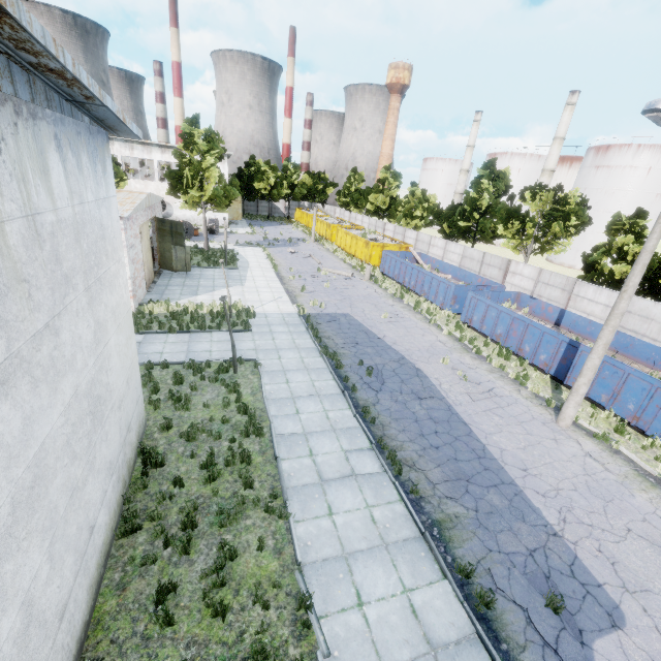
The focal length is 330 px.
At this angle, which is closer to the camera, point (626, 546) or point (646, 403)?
point (626, 546)

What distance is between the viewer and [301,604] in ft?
20.5

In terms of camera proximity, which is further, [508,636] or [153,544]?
[153,544]

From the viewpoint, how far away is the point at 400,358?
16.5 metres

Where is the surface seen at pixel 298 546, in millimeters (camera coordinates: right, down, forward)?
(-709, 4869, 7438)

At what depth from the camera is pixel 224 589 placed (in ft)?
21.4

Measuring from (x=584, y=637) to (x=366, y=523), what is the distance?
15.1ft

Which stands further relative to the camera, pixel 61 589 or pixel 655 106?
pixel 655 106

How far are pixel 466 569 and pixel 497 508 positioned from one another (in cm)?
245

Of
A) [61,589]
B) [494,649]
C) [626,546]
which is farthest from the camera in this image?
[626,546]

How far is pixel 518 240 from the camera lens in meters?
30.2

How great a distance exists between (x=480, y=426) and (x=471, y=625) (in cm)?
690

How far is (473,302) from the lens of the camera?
21.2 meters

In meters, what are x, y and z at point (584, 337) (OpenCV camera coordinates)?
(14.48, 0.38, 18.88)

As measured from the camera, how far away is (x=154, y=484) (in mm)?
8453

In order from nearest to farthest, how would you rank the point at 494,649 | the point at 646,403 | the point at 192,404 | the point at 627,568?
the point at 494,649 → the point at 627,568 → the point at 192,404 → the point at 646,403

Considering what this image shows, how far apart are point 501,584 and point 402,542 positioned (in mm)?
2150

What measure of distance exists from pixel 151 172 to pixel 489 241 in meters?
63.3

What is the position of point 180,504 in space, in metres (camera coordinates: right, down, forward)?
(-3.66, 4.23, 8.04)

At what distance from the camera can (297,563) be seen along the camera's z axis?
276 inches

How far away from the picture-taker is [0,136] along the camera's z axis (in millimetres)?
3643

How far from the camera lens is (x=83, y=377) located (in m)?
5.69

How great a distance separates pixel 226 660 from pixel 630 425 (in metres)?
15.9
